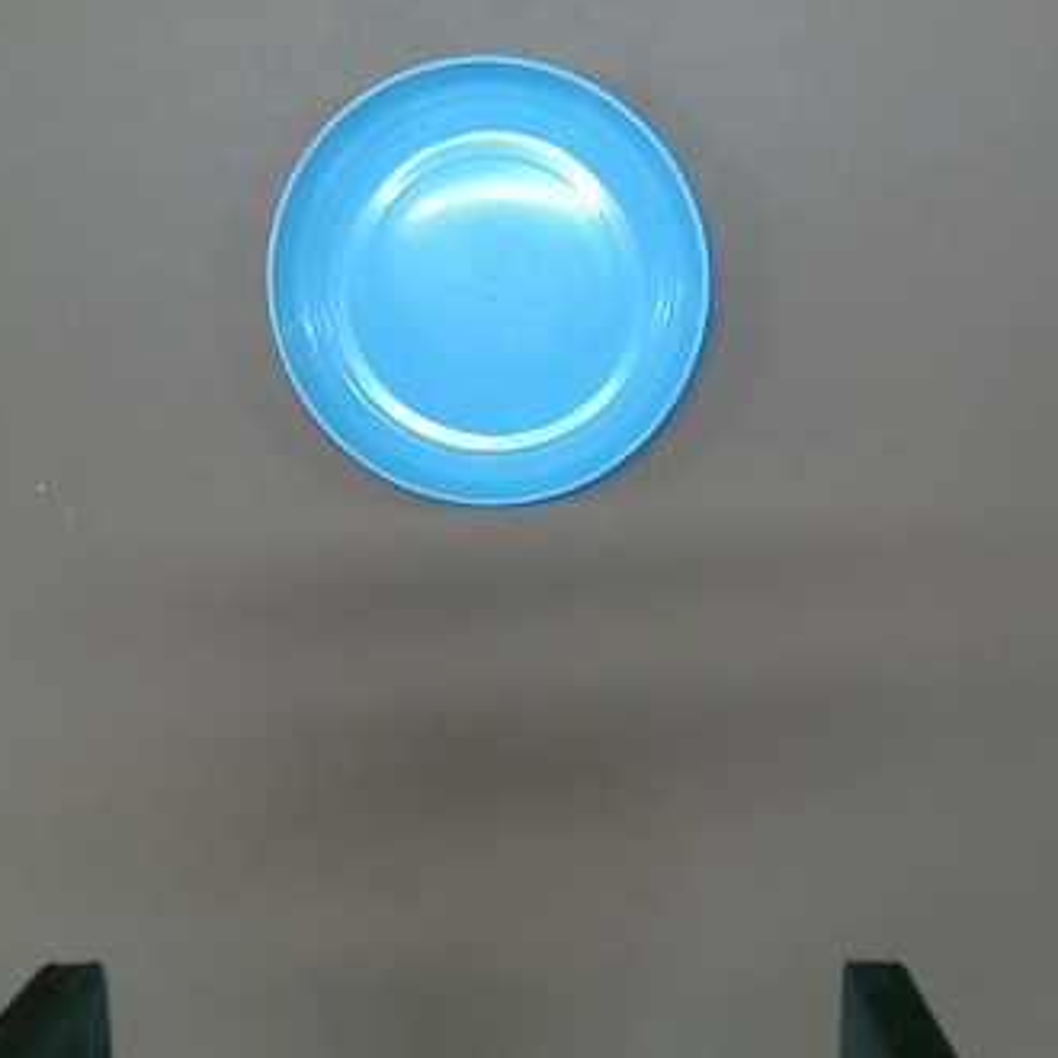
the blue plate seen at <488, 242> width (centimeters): 19.8
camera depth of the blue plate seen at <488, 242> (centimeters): 56.5
